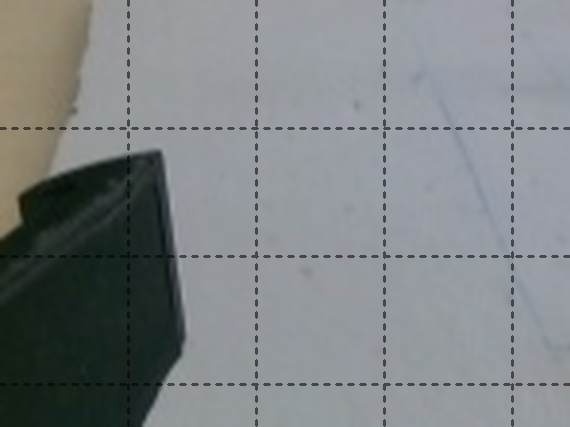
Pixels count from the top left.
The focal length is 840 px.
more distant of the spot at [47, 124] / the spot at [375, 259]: spot at [47, 124]
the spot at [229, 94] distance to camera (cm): 32.3
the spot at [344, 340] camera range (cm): 23.1
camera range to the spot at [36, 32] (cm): 39.8
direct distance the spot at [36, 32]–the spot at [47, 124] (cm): 7.6
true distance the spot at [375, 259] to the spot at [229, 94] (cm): 10.2
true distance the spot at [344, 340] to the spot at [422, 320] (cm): 2.2
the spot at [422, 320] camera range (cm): 23.4
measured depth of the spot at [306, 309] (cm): 24.0
